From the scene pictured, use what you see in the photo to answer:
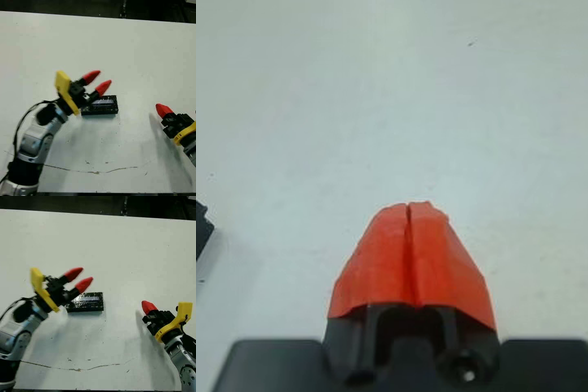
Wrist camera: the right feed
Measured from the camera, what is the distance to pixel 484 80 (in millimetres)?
211

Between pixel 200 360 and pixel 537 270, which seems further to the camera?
pixel 200 360

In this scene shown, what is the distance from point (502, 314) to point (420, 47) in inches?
7.77

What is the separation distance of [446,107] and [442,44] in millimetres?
68

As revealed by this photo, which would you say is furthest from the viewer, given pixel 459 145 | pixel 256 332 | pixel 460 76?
pixel 460 76

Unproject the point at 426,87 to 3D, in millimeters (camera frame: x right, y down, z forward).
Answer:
(19, -59, 226)

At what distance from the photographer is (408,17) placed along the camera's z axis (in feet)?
0.989

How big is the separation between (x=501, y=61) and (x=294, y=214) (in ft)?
0.444

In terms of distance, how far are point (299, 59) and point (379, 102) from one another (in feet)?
0.392

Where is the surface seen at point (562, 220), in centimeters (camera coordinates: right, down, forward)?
(5.9, 0.9, 13.2)

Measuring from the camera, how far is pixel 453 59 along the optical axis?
0.238 meters

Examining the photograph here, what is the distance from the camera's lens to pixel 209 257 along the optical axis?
0.627 ft

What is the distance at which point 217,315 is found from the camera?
0.531 ft

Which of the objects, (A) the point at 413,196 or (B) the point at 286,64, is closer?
(A) the point at 413,196

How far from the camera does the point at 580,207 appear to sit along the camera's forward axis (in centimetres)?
13.4

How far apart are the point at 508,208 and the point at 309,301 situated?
84 mm

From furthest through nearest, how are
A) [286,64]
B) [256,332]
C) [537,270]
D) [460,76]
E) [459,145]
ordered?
[286,64] → [460,76] → [459,145] → [256,332] → [537,270]

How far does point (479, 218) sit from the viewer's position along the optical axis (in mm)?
147

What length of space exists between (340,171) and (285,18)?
26.2cm

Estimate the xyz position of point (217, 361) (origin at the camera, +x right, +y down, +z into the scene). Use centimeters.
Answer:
(-6.7, 6.4, 14.5)

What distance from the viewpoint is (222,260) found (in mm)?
186

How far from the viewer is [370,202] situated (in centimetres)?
17.5

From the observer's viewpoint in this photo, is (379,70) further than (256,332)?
Yes
